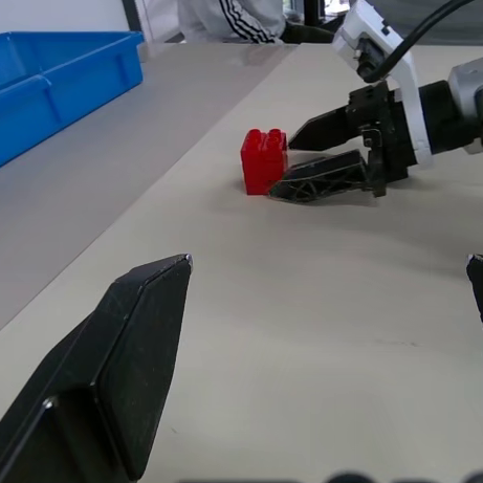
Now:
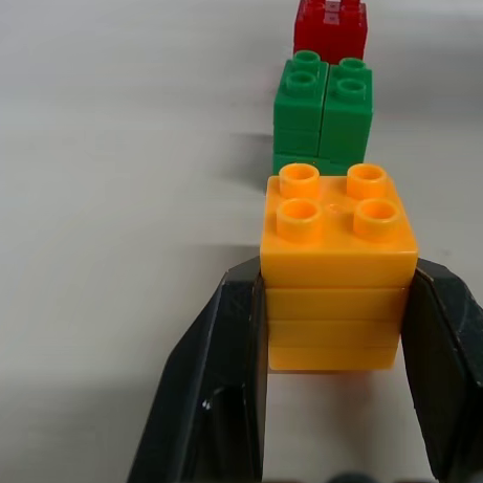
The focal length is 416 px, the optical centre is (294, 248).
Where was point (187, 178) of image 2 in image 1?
[324, 447]
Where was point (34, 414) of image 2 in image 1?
out of view
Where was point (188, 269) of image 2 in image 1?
out of view
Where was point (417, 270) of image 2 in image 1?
on the gripper
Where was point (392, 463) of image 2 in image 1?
out of view
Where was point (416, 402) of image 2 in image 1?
on the gripper
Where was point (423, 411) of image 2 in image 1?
on the gripper
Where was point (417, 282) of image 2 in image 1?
on the gripper
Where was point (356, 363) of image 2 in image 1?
out of view
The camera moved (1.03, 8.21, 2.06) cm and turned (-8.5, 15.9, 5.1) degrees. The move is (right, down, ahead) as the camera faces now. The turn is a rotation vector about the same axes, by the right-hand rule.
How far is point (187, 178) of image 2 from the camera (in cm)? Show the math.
Same point in image 1: (324, 447)
Lens distortion: small
With the camera's turn undone = (324, 447) rotated by (8.5, -15.9, -5.1) degrees = (223, 379)
Disparity in y = 379 - 178 = 201 px
Pixels from centre = 379 - 248 = 131 px
Depth = (focal length · move down - pixels from centre · move ahead) / disparity = (416 · 8.21 - 131 · 2.06) / 201 = (3415.36 - 269.86) / 201 = 3145.5 / 201 = 15.6 cm
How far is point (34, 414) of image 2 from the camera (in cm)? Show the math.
Same point in image 1: out of view, so can't triangulate
Depth by eye ≈ 9.2 cm
